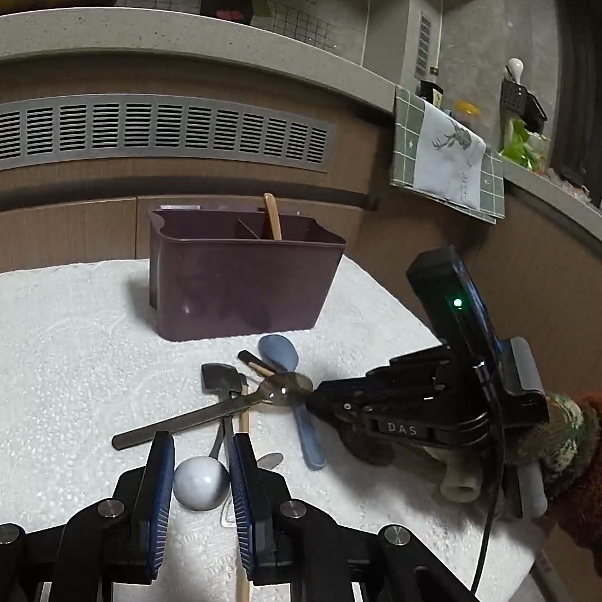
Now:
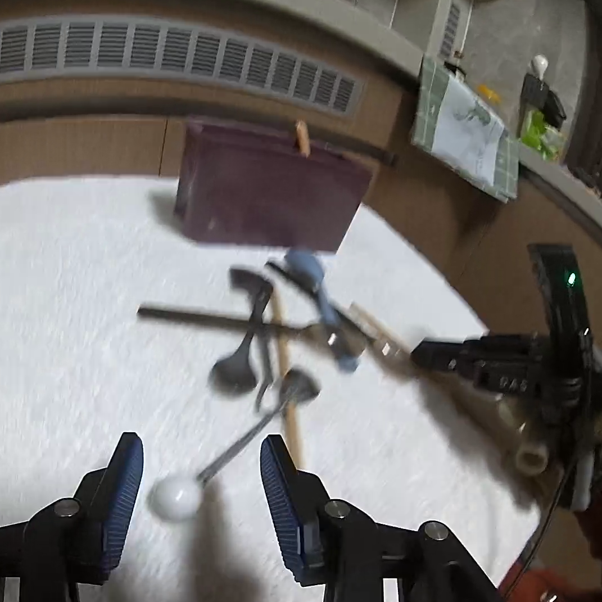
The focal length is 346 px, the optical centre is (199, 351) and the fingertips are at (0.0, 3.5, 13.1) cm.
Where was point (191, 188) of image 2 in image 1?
[158, 287]
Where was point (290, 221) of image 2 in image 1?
[263, 305]
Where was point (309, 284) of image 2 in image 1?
[282, 371]
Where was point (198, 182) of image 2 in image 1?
[164, 283]
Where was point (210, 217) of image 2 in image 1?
[181, 313]
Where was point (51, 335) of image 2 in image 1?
[35, 457]
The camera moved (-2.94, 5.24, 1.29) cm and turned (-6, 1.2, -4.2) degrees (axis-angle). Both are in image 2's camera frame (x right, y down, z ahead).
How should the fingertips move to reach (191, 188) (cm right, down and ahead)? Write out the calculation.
Match in image 1: (158, 287)
Lens distortion: too large to triangulate
Depth ≈ 27.8 cm
Right of the camera ≈ -0.7 cm
Down from the camera ≈ -14.2 cm
From the fingertips = (right, down, depth) − fingertips = (-0.7, -14.2, 27.8) − (0.0, 3.5, 13.1) = (-0.7, -17.7, 14.7) cm
Between the fingers? no
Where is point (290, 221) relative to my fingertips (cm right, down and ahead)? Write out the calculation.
Match in image 1: (263, 305)
Lens distortion: too large to triangulate
Depth ≈ 30.9 cm
Right of the camera ≈ 8.8 cm
Down from the camera ≈ -12.6 cm
From the fingertips = (right, down, depth) − fingertips = (8.8, -12.6, 30.9) − (0.0, 3.5, 13.1) = (8.8, -16.1, 17.8) cm
Between the fingers? no
